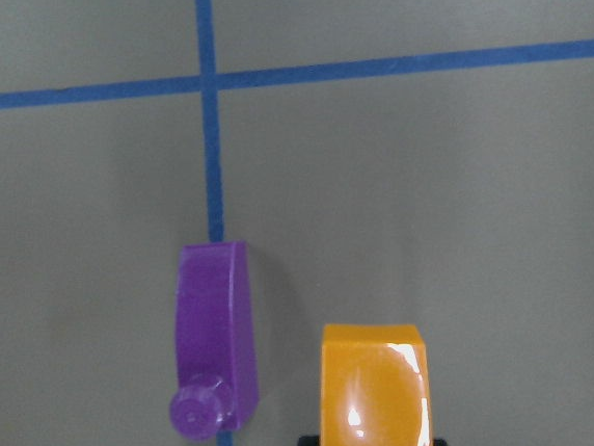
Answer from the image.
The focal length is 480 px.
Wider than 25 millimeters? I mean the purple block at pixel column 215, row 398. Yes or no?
yes
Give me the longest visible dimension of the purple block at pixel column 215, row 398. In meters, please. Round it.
0.09 meters
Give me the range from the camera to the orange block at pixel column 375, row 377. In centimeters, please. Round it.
14 centimeters
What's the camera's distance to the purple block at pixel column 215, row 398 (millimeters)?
227 millimeters
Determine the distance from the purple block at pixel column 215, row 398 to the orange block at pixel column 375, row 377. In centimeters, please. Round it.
12 centimeters
